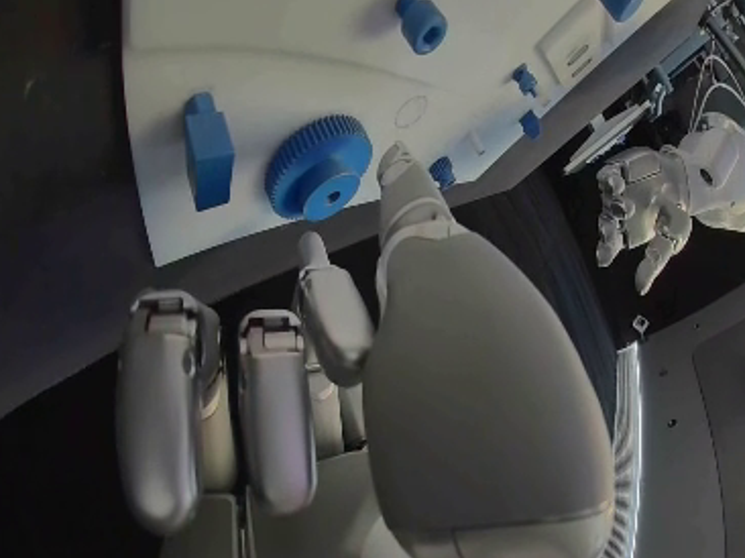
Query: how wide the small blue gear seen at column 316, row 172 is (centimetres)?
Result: ~5.6 cm
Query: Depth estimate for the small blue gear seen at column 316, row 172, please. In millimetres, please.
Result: ~123 mm
